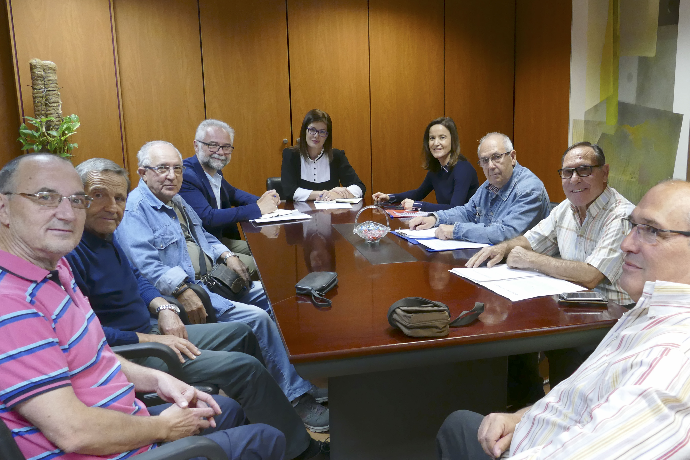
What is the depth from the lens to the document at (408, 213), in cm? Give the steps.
Edges: (386, 212), (431, 212)
Real size across the view ≈ 25.8 cm
Size in pixels = 431 - 386 = 45 px
Focal length ≈ 540 px
Distance = focal length * real size / size in pixels = 540 * 25.8 / 45 = 309.6 cm
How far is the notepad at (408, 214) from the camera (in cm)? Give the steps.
Edges: (386, 212), (431, 212)
Real size across the view ≈ 25.5 cm
Size in pixels = 431 - 386 = 45 px
Distance = focal length * real size / size in pixels = 540 * 25.5 / 45 = 306.0 cm
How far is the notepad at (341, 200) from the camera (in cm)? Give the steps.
Edges: (317, 199), (360, 201)
Real size across the view ≈ 27.7 cm
Size in pixels = sqrt((360 - 317)^2 + (201 - 199)^2) = 43 px
Distance = focal length * real size / size in pixels = 540 * 27.7 / 43 = 347.9 cm
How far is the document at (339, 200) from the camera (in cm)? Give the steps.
Edges: (317, 199), (360, 201)
Real size across the view ≈ 27.9 cm
Size in pixels = sqrt((360 - 317)^2 + (201 - 199)^2) = 43 px
Distance = focal length * real size / size in pixels = 540 * 27.9 / 43 = 350.4 cm
